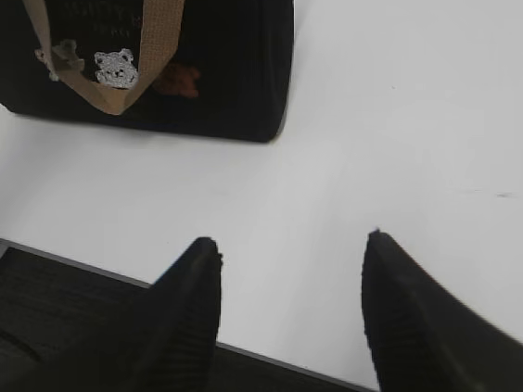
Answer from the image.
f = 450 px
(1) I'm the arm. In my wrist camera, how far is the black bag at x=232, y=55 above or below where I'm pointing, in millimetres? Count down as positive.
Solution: -15
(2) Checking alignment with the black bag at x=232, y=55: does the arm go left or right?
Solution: left
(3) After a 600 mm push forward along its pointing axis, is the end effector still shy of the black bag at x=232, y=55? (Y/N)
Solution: N
